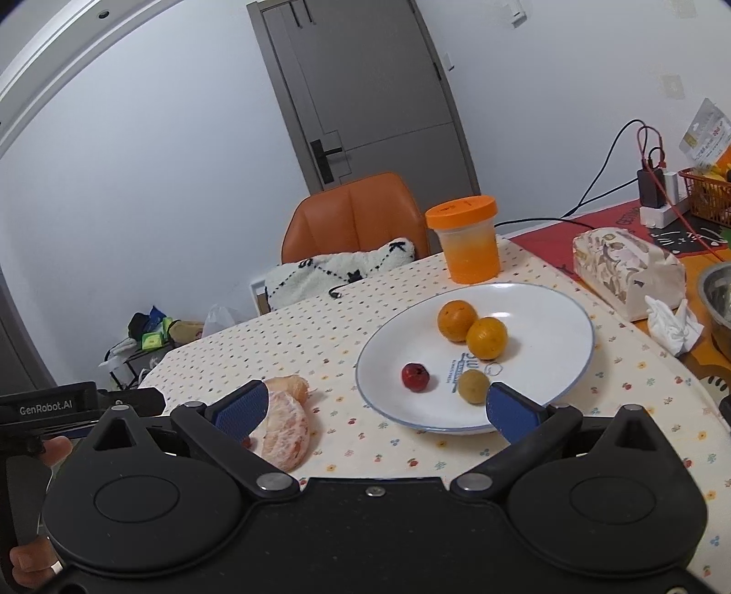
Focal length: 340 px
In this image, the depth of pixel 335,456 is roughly 0.255 metres.
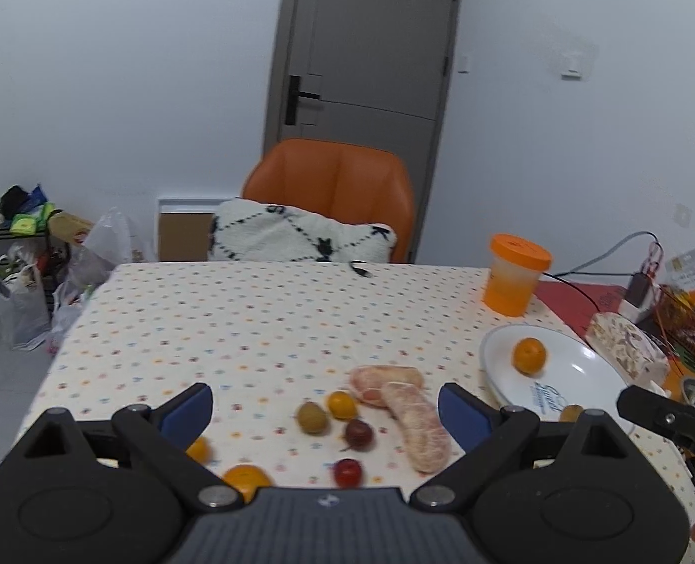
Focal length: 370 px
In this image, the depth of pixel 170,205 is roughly 1.561 metres.
